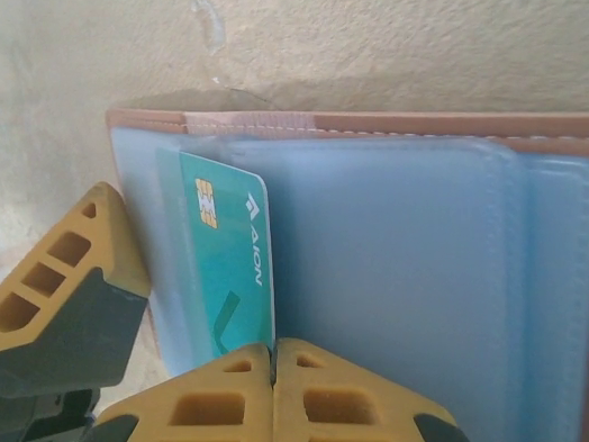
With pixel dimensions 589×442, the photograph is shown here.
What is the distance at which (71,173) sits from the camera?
0.202 meters

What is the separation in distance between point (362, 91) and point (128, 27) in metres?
0.086

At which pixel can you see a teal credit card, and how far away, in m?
(233, 262), 0.104 m

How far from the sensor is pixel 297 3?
0.281 feet

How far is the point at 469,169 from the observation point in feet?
0.223

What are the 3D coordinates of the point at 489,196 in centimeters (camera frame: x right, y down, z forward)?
(2.9, -0.4, 6.7)

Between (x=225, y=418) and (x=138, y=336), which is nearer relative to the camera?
(x=225, y=418)

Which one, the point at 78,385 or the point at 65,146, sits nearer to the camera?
the point at 78,385

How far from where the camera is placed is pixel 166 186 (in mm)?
122

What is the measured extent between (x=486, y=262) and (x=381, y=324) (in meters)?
0.026

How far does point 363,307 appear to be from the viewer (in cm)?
9.0

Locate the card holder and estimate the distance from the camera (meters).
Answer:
[423,274], 0.079 meters

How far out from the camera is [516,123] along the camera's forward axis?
0.214ft

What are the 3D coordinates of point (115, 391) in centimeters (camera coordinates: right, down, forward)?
(-10.8, 10.3, 26.4)

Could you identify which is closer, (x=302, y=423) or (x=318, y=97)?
(x=302, y=423)

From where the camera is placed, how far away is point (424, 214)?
2.96 inches

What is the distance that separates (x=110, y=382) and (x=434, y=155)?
132mm

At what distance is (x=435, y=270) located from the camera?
0.251 ft

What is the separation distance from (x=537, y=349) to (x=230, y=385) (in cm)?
4.8
